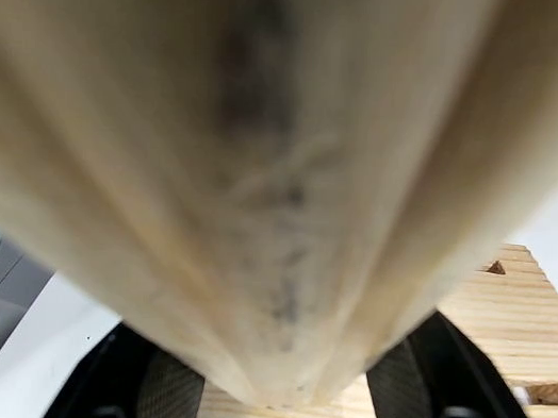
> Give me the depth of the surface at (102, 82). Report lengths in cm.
4.8 cm
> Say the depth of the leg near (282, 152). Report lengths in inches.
1.7 in
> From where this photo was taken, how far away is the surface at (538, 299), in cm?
15.5 cm
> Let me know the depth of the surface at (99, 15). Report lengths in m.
0.045 m
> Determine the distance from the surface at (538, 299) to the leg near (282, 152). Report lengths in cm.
18.1 cm
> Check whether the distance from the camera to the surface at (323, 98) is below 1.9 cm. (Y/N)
N
